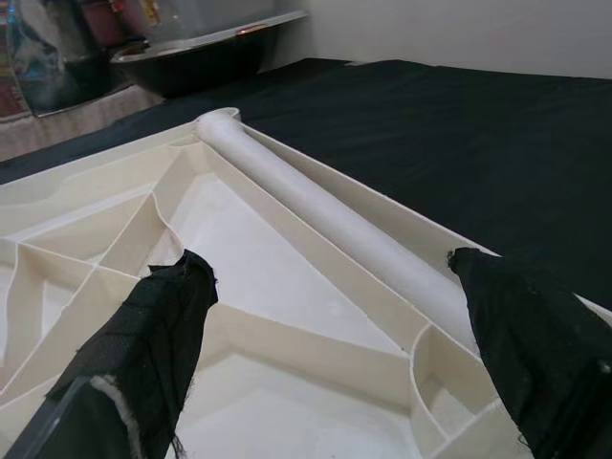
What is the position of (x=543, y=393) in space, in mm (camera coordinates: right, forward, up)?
(41, 67, -28)

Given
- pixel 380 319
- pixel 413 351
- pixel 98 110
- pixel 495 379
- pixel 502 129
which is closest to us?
pixel 495 379

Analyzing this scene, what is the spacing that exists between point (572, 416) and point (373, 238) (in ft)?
0.522

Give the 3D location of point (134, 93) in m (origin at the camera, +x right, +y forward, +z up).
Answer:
(-0.438, 0.978, 0.345)

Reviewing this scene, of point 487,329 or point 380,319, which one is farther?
point 380,319

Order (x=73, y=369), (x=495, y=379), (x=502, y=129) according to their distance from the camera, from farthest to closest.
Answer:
(x=502, y=129)
(x=495, y=379)
(x=73, y=369)

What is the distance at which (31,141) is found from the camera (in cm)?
91.1

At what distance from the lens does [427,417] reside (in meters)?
0.135

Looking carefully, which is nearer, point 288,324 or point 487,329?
point 487,329

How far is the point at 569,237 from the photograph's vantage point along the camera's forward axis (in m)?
0.229

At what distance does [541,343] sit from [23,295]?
278 mm

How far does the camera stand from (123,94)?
96.9 centimetres

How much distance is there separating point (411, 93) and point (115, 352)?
1.720ft

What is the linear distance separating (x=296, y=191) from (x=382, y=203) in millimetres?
64

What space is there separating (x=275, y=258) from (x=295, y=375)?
86mm

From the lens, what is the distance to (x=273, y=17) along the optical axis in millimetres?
770

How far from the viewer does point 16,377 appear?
0.567ft

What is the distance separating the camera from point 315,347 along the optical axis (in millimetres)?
174

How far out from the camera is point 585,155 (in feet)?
0.992

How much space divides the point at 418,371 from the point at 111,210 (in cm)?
26.7

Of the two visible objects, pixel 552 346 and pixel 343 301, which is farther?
pixel 343 301

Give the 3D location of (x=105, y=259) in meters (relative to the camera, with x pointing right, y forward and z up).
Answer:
(-0.127, 0.244, -0.019)

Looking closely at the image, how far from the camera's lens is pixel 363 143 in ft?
1.306
